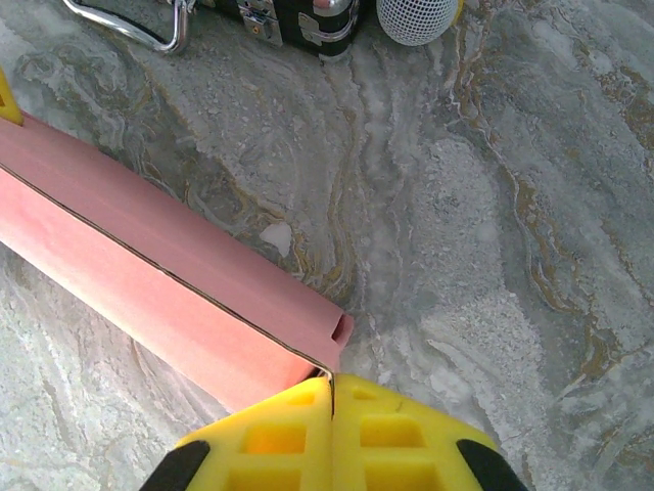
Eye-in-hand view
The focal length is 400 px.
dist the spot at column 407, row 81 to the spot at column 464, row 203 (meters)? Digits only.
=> 0.089
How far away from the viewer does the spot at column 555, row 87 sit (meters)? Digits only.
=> 0.254
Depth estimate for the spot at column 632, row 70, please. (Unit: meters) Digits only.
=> 0.253
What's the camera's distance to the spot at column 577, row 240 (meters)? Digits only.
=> 0.238
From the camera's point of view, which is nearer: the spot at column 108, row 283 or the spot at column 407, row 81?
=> spot at column 108, row 283
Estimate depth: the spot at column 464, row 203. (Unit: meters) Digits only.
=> 0.246
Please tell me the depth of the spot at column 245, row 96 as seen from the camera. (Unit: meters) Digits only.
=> 0.265
